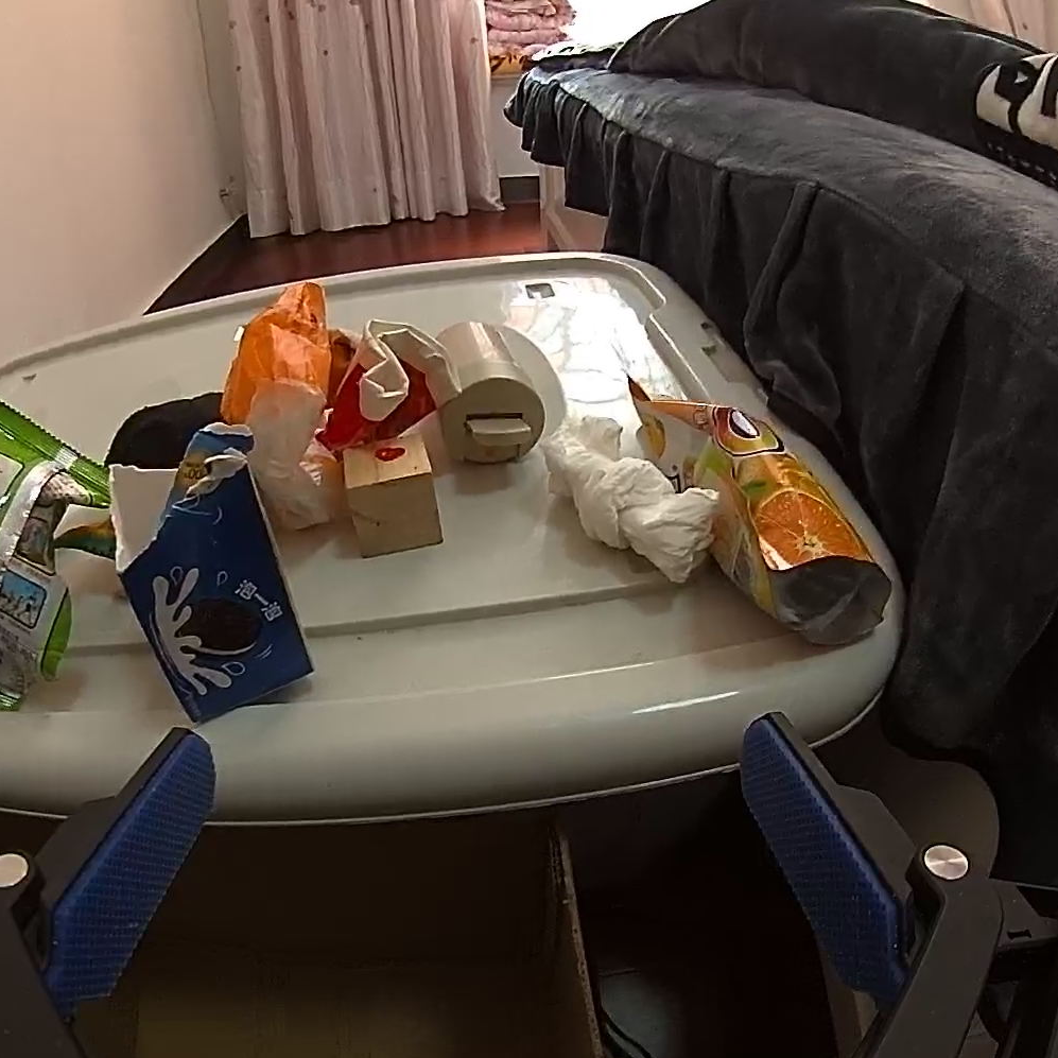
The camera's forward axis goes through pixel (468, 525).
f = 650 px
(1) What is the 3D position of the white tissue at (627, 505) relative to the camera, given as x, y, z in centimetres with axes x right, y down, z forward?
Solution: (5.6, -1.7, 24.0)
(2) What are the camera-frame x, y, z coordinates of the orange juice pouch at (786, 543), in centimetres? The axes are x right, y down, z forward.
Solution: (9.4, -0.2, 18.4)
